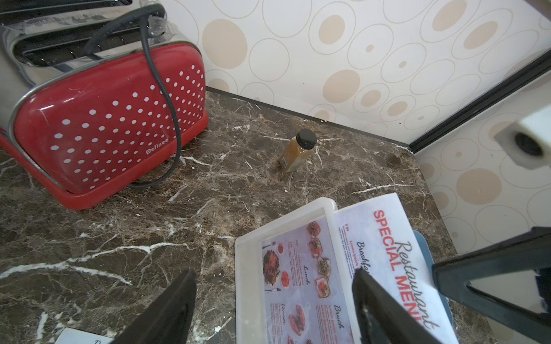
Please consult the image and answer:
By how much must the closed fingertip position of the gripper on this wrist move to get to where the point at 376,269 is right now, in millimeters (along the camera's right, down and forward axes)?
(87, 27, 68)

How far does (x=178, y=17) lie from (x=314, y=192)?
0.472m

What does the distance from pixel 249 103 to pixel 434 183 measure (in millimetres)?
711

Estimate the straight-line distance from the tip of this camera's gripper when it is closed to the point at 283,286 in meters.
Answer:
0.158

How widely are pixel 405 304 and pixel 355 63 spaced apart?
0.525 m

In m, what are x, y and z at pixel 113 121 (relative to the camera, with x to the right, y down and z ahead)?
(-0.194, -0.057, 0.235)

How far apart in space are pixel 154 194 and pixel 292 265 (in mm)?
270

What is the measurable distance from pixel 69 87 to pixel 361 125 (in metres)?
0.724

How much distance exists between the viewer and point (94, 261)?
0.912 feet

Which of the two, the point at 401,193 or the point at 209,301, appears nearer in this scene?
the point at 209,301

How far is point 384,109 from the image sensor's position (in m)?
0.638

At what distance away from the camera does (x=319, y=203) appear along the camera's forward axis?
0.710ft

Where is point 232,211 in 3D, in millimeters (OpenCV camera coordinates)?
(-81, 73, 381)

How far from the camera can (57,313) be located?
24.3 cm

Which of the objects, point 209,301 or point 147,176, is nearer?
point 209,301

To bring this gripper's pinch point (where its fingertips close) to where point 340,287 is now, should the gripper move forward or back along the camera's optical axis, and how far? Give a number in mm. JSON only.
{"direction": "forward", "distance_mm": 83}

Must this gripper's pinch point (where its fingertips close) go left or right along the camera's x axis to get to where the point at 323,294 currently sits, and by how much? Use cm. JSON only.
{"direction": "right", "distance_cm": 4.9}

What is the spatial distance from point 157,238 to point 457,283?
14.44 inches

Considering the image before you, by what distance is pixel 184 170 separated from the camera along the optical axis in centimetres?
38.5

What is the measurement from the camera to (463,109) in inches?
24.90

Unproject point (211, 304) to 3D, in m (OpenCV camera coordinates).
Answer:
(-0.097, 0.195, 0.303)

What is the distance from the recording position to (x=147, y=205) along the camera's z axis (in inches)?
13.15

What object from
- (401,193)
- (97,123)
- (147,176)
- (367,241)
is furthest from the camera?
(401,193)

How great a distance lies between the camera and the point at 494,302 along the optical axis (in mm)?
120

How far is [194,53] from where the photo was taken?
29.1 centimetres

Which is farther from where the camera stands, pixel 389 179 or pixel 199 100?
pixel 389 179

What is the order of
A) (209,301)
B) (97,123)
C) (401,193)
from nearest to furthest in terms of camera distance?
(97,123) → (209,301) → (401,193)
